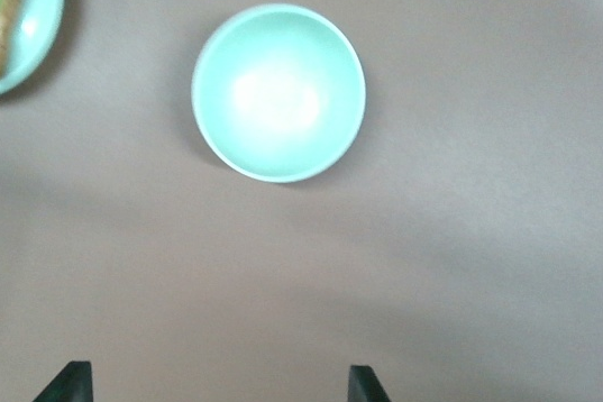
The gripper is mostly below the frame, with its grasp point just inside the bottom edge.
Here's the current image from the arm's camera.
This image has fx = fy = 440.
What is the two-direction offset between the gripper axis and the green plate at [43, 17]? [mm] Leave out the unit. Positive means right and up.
(-169, 222)
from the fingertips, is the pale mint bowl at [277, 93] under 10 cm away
No.
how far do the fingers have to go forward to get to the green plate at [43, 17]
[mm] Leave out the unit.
231
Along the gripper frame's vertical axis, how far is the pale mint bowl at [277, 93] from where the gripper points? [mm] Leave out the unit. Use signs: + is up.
157
